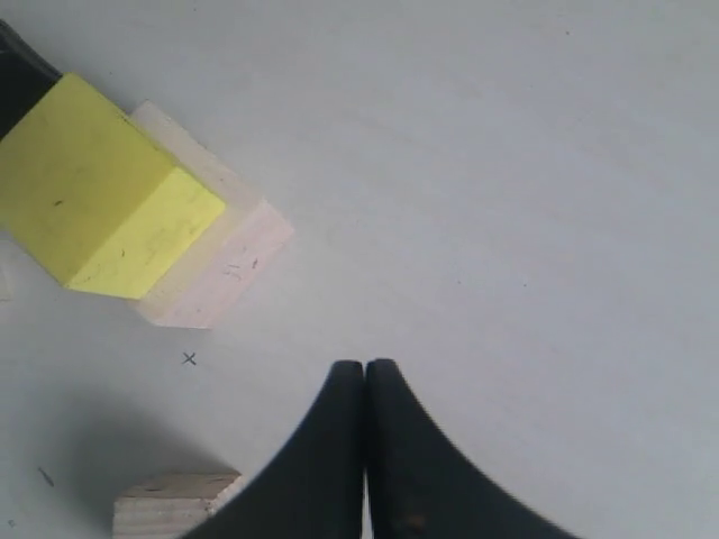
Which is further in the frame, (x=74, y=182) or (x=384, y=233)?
(x=384, y=233)

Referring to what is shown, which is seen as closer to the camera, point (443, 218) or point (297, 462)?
point (297, 462)

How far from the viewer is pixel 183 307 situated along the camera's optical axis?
26.5cm

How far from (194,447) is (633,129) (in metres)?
0.320

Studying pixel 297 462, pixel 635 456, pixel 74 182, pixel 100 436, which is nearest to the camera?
pixel 297 462

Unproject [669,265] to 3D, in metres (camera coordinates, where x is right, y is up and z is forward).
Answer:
(0.177, -0.010, 0.318)

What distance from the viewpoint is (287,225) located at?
0.323 metres

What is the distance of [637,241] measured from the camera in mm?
322

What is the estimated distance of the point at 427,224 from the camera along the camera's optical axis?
13.20 inches

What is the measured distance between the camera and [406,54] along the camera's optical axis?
0.357m

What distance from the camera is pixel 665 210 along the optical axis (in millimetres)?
324

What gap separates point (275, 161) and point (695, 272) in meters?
0.255

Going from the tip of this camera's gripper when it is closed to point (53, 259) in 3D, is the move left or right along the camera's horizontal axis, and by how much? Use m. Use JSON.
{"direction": "left", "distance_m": 0.112}

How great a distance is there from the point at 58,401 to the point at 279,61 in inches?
9.89

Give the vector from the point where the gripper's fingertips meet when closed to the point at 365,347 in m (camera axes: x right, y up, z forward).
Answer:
(0.003, -0.025, 0.205)

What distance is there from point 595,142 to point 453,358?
15.6cm

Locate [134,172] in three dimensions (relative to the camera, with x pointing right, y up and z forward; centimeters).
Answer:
(-8.3, 2.8, 20.5)

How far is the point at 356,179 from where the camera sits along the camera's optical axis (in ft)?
1.130

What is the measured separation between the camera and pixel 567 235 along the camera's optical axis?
0.327 m

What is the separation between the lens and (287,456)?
0.261 feet

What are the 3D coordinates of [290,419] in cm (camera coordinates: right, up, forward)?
(-3.9, -9.9, 32.2)

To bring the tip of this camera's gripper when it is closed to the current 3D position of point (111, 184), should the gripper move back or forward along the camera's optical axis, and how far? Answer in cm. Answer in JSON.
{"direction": "forward", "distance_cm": 8.5}

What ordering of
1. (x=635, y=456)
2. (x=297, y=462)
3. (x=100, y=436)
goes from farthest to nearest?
(x=100, y=436) > (x=635, y=456) > (x=297, y=462)

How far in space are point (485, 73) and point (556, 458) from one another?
0.231 metres

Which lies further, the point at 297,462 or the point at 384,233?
the point at 384,233

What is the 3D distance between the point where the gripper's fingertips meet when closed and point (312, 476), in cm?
4.7

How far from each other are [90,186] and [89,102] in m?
0.033
